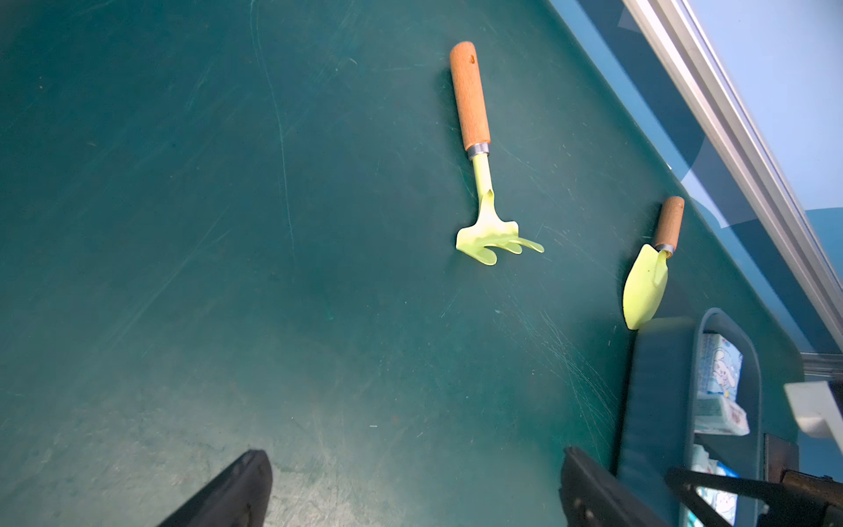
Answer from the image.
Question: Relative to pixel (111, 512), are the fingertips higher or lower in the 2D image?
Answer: Higher.

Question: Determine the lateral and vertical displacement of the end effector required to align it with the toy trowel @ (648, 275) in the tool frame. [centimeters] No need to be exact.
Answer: Right 27 cm / down 6 cm.

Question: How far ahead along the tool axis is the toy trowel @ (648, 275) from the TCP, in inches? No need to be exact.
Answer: 10 in.

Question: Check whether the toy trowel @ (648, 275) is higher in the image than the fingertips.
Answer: Yes.

